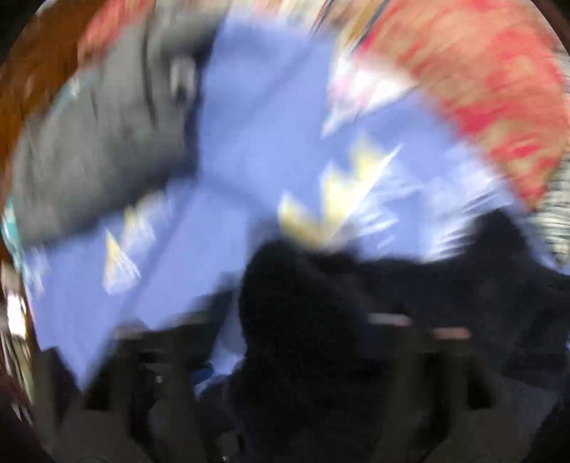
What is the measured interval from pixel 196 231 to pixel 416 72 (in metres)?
0.280

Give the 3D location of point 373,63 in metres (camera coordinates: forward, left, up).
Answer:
(0.151, -0.079, 0.150)

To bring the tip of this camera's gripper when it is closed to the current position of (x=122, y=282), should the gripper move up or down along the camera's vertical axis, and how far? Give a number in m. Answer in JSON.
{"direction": "down", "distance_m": 0.042}

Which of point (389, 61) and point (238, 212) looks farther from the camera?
point (238, 212)

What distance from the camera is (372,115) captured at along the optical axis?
0.173 m

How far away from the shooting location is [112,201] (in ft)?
0.608

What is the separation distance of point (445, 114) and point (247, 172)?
207mm

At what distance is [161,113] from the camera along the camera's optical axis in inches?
6.99

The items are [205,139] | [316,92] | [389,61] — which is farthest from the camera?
[205,139]

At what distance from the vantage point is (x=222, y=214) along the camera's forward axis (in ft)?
0.771

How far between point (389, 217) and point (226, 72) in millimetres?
252

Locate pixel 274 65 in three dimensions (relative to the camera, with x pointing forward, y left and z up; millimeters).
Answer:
(192, 15, 174)

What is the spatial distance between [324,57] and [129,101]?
7.92 inches

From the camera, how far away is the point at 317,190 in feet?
0.680

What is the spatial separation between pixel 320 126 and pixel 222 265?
0.172 meters

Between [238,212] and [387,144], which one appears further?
[238,212]

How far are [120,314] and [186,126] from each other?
0.262 m

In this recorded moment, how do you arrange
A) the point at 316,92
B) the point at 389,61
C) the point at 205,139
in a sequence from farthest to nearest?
the point at 205,139
the point at 316,92
the point at 389,61

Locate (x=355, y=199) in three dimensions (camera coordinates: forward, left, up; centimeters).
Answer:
(20.1, -6.4, 2.5)

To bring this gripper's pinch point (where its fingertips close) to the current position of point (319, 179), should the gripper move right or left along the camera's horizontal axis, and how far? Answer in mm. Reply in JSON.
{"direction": "right", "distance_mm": 29}

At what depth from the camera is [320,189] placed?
0.207 metres

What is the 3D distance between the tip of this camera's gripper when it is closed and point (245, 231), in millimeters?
112

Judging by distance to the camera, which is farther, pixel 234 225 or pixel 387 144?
pixel 234 225

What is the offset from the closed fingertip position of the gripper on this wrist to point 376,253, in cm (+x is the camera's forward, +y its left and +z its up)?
(7.4, -8.6, 0.9)

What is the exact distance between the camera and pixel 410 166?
0.176 meters

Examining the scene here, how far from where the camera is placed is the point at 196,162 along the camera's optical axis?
9.48 inches

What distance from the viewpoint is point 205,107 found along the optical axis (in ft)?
0.762
